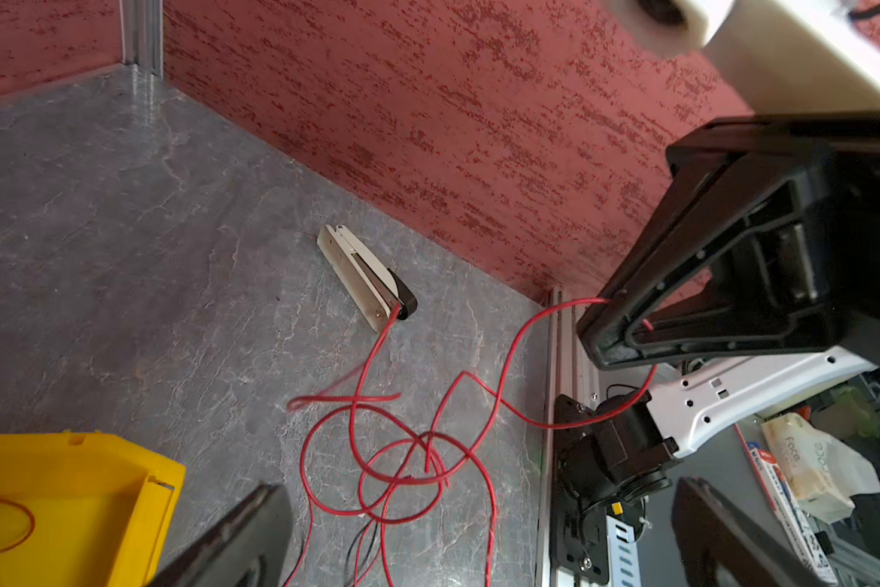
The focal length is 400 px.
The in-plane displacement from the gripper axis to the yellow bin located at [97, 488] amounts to 10.5 inches to the left and 6.5 inches down.
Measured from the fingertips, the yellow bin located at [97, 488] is 13.3 inches away.
